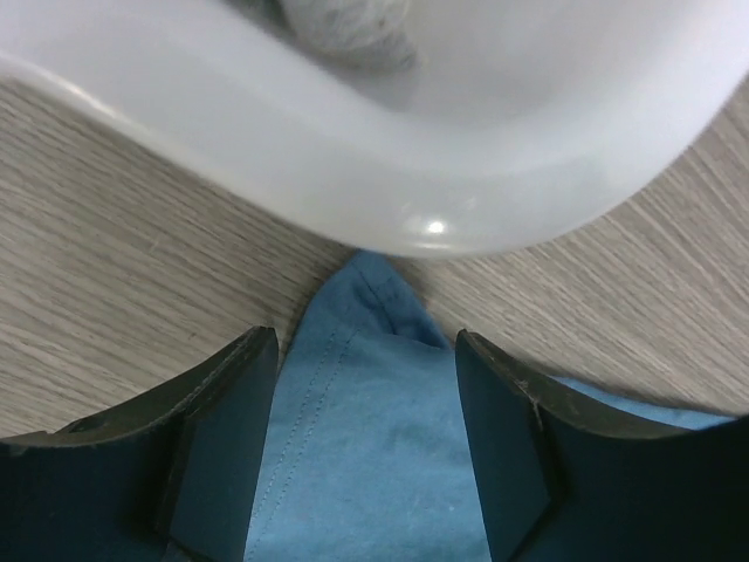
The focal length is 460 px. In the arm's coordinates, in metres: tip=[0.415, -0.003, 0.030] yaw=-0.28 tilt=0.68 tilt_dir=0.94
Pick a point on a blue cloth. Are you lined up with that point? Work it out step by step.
Blue cloth: at (368, 474)
Where the gripper would land if lowered vertically: (356, 328)
Offset right in the picture ≈ 0.006 m
Offset up in the picture ≈ -0.063 m
Picture right, in the arm's axes = (cos(yaw), sin(yaw)) = (cos(-0.28), sin(-0.28)) = (0.961, -0.276)
Picture up, in the arm's axes = (-sin(yaw), cos(yaw)) = (0.276, 0.961)
Move = offset right × picture right + offset up × picture up = 0.006 × (0.961, -0.276) + (-0.063) × (0.276, 0.961) = (-0.012, -0.062) m
Goal = tip + move = (0.415, -0.003) + (-0.012, -0.062) = (0.403, -0.065) m
Length of the move = √((-0.012)² + (-0.062)²) = 0.063 m
Lined up (within 0.02 m)? 0.063 ≥ 0.02, so no
